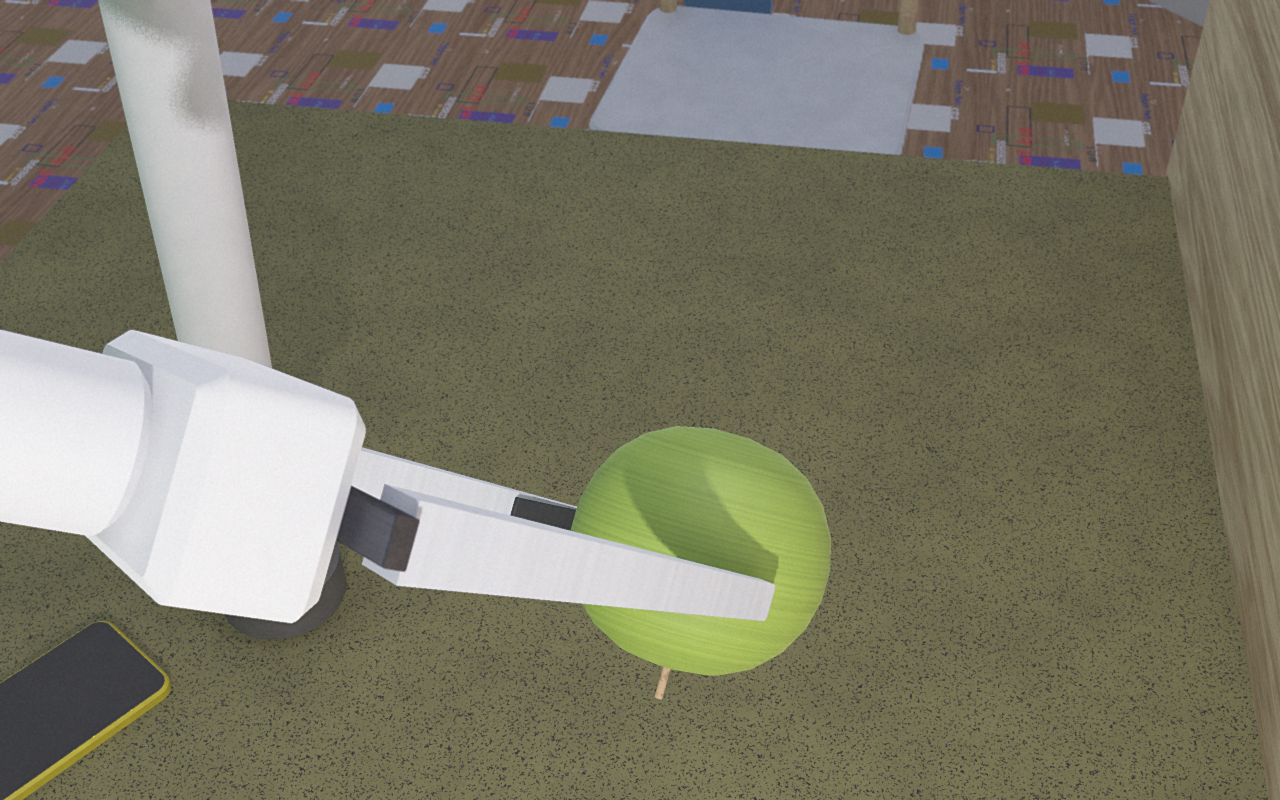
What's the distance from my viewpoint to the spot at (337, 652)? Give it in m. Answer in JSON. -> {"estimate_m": 0.819}
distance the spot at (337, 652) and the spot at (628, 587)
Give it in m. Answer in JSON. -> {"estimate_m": 0.516}
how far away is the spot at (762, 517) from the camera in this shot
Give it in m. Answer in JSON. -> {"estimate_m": 0.388}
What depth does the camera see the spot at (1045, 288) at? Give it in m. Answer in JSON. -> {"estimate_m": 1.072}
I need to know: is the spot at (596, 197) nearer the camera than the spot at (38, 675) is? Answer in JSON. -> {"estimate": false}
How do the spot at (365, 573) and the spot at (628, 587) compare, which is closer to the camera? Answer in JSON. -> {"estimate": "spot at (628, 587)"}
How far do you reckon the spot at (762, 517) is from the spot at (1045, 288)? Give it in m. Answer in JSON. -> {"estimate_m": 0.746}
